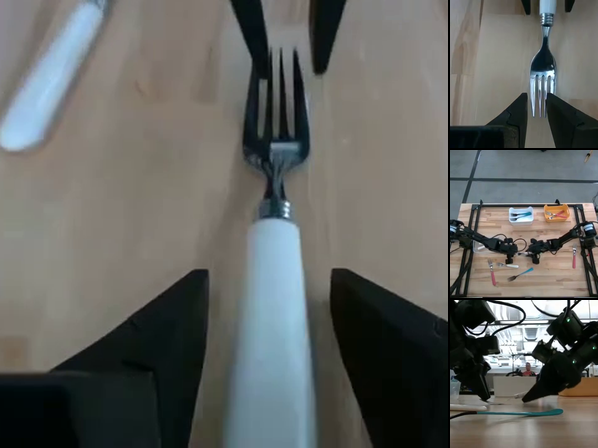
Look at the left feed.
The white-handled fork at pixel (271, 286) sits 9.5 cm from the camera.
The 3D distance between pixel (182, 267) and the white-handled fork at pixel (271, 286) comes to 3.7 cm.
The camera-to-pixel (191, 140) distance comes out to 15.0 cm.
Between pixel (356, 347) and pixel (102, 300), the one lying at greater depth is pixel (102, 300).
